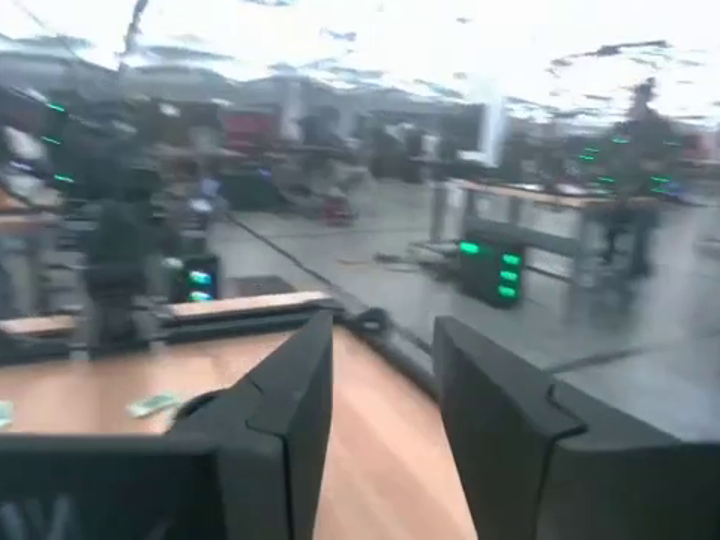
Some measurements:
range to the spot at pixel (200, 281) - 2.9 m
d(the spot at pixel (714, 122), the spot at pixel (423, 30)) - 2.5 m
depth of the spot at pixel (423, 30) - 4.5 m
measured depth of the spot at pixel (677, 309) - 4.0 m
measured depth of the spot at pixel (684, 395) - 2.6 m
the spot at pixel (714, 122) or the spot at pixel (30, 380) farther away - The spot at pixel (714, 122)
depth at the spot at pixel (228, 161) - 5.0 m
